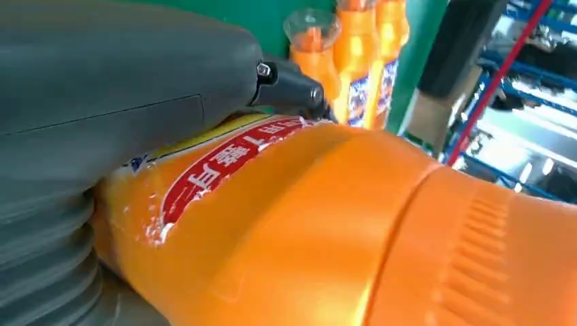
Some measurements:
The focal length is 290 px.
> Say the depth of the surface at 322,77.
a. 0.323 meters
b. 0.588 meters
a
> Distance of the surface at 339,27 from the lens?
a. 0.531 meters
b. 0.114 meters
c. 0.190 meters
d. 0.318 meters
d
> So how far away from us is the surface at 324,16 in this picture?
a. 0.519 meters
b. 0.324 meters
c. 0.831 meters
d. 1.330 meters
b
> how far away is the surface at 339,27 from the surface at 322,77
a. 0.057 meters
b. 0.038 meters
c. 0.086 meters
d. 0.130 meters
a
